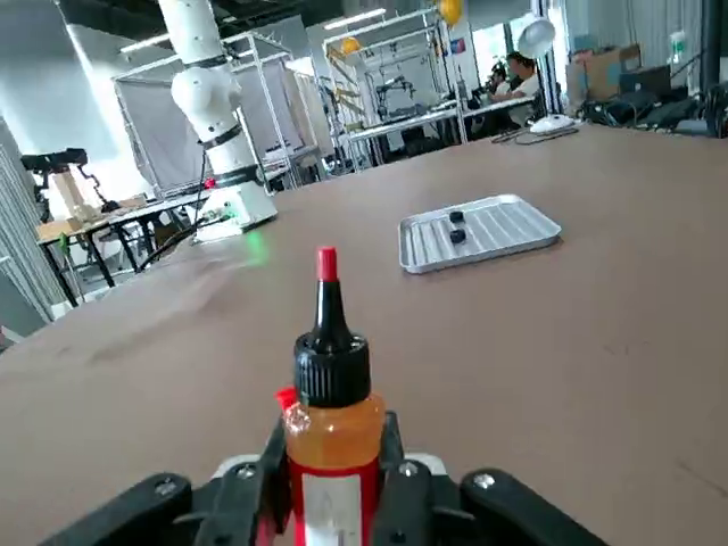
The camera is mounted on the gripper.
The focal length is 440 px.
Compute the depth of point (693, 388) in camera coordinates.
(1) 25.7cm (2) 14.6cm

(1)

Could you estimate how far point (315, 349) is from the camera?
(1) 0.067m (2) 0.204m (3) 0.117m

(3)

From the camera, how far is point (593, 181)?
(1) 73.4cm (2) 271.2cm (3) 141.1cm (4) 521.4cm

(1)

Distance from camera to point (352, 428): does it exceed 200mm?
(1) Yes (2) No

(2)

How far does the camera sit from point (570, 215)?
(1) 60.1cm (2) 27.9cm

(1)

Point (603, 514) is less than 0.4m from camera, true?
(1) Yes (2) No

(1)

